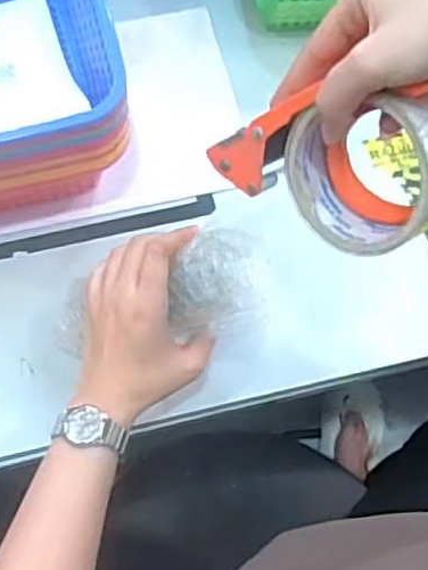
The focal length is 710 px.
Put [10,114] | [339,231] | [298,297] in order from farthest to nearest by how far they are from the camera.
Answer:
[298,297] > [10,114] > [339,231]

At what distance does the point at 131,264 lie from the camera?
48.7cm

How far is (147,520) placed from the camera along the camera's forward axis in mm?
628

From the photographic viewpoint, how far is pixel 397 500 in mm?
682

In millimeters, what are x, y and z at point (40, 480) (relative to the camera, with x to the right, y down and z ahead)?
(-111, 126, 437)

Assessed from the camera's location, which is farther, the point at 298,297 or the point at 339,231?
the point at 298,297

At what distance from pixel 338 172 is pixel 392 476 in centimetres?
42.6

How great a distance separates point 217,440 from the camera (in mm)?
647

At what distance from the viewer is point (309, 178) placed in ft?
1.371

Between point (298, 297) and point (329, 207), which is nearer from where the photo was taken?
point (329, 207)

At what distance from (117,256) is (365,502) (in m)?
0.347

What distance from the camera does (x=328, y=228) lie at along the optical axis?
1.353 ft

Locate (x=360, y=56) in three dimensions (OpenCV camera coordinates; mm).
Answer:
(65, -101, 336)

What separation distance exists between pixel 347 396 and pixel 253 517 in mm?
669

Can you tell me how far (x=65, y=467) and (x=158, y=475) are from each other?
217mm

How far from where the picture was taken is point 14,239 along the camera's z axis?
0.626m

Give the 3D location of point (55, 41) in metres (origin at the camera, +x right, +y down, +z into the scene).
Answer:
(-0.139, -0.209, 0.629)

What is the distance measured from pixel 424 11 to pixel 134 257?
0.236 metres

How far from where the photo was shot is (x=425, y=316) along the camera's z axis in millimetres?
619

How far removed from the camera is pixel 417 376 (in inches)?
53.62

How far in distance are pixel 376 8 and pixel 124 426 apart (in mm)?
283

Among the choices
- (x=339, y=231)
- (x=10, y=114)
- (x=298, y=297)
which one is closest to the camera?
(x=339, y=231)

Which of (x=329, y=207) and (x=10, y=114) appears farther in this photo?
(x=10, y=114)
